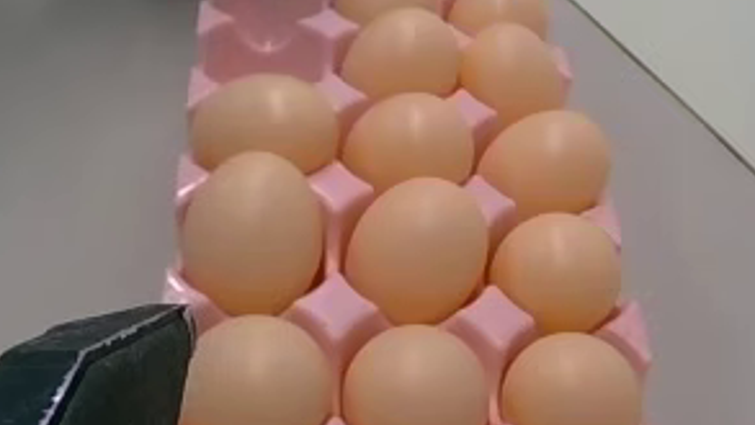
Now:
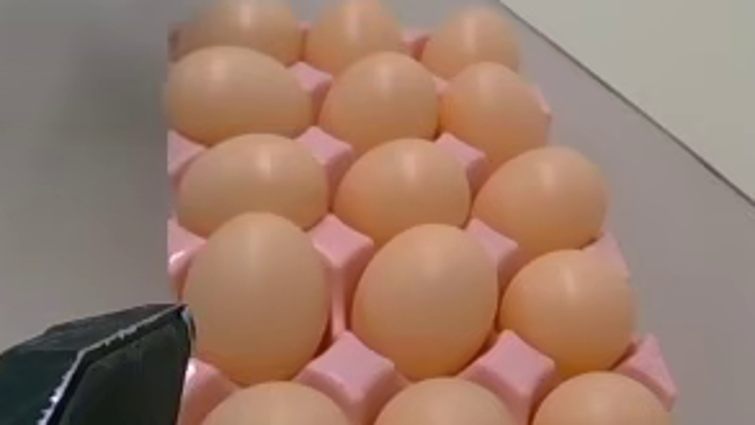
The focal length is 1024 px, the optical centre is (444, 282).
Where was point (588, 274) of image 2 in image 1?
[579, 239]
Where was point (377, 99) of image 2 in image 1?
[397, 52]
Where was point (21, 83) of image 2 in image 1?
[59, 11]
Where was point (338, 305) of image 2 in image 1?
[333, 246]
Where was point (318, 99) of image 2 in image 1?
[341, 47]
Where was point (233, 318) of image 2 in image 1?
[228, 250]
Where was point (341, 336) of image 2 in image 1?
[331, 276]
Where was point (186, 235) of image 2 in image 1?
[195, 170]
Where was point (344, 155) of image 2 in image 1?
[357, 104]
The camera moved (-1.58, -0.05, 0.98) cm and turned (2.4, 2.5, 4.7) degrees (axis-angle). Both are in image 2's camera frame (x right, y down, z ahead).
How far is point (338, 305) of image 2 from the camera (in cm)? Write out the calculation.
In image 1: (333, 246)
Lens distortion: small
Without the rotation = (333, 246) rotated by (-2.4, -2.5, -4.7) degrees = (287, 300)
Shift in x = 287 − 338 = -51 px
Pixels from centre = 287 − 444 = -157 px
Depth = (focal length × move right − pixels from centre × move ahead) ÷ shift = (1024 × (-1.58) − (-157) × 0.98) ÷ (-51) = (-1617.92 − (-153.86)) ÷ (-51) = -1464.06 ÷ (-51) = 28.7 cm
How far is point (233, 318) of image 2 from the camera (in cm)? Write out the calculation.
In image 1: (228, 250)
Lens distortion: small
Without the rotation = (228, 250) rotated by (-2.4, -2.5, -4.7) degrees = (181, 313)
Shift in x = 181 − 233 = -52 px
Pixels from centre = 181 − 444 = -263 px
Depth = (focal length × move right − pixels from centre × move ahead) ÷ shift = (1024 × (-1.58) − (-263) × 0.98) ÷ (-52) = (-1617.92 − (-257.74)) ÷ (-52) = -1360.18 ÷ (-52) = 26.2 cm
